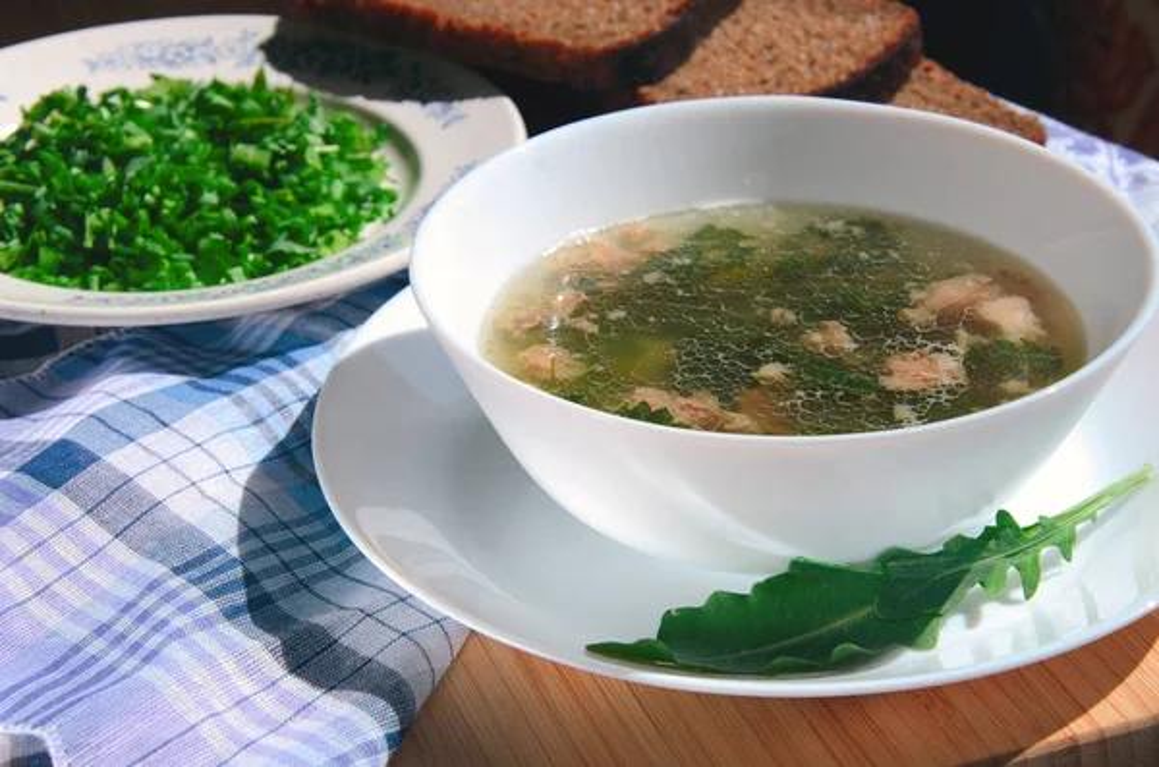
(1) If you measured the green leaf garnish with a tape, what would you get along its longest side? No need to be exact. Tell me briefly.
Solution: Around 11 centimeters long.
